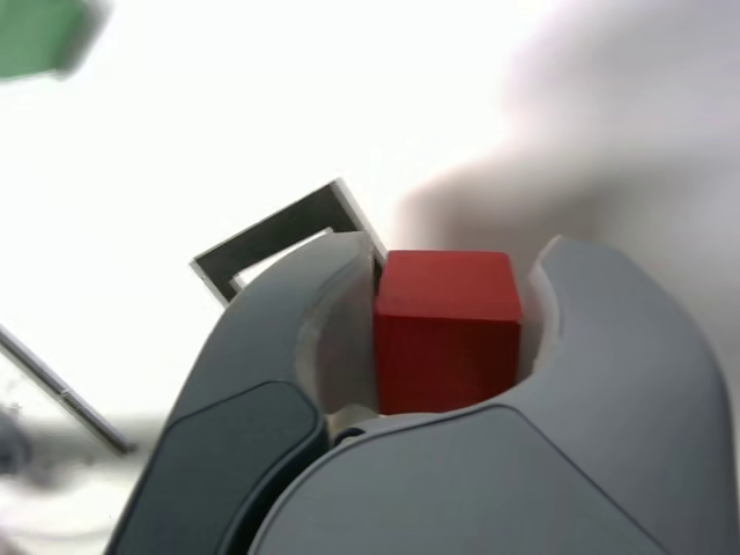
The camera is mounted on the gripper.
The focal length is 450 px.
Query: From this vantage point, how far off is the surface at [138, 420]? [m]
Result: 0.328 m
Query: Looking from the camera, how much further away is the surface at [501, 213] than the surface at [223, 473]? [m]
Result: 0.131 m
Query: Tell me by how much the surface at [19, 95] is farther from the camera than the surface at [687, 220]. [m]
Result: 0.031 m
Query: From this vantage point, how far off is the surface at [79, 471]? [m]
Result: 0.387 m
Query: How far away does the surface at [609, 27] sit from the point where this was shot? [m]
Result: 0.153 m
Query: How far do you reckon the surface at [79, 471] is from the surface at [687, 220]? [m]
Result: 0.471 m
